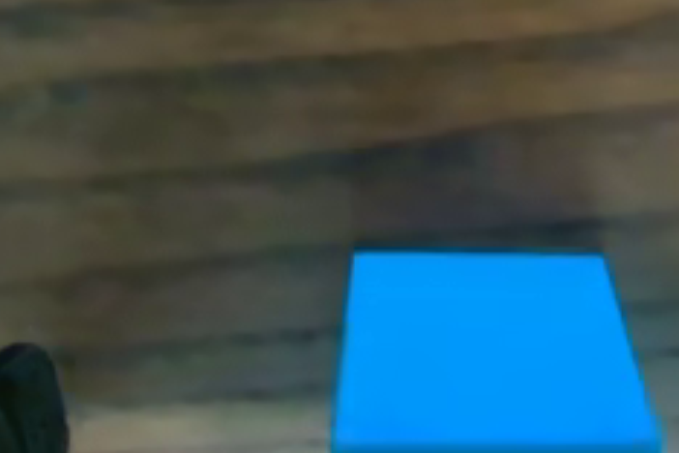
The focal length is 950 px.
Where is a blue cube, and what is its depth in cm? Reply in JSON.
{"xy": [494, 431], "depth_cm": 7.3}
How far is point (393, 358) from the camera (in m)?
0.080
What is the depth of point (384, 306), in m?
0.086
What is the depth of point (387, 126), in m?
0.089
